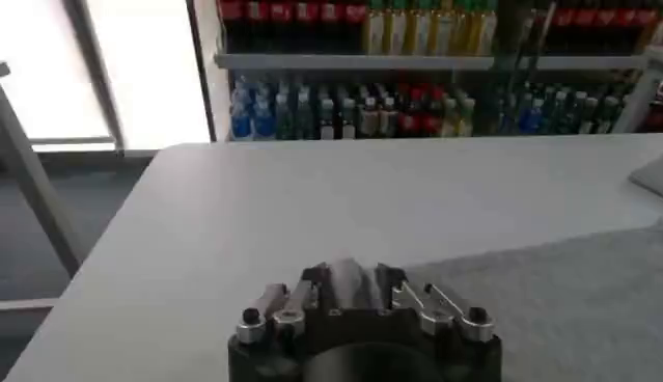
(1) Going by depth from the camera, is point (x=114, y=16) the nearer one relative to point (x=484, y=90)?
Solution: no
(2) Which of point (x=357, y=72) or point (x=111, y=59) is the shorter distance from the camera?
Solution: point (x=357, y=72)
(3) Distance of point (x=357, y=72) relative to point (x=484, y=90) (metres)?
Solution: about 0.45 metres
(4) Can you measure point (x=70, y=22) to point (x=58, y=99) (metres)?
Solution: about 0.42 metres
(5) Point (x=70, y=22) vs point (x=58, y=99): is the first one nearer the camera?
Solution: yes
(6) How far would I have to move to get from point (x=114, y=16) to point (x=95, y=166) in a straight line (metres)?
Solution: about 0.69 metres
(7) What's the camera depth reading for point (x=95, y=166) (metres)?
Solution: about 1.64 metres
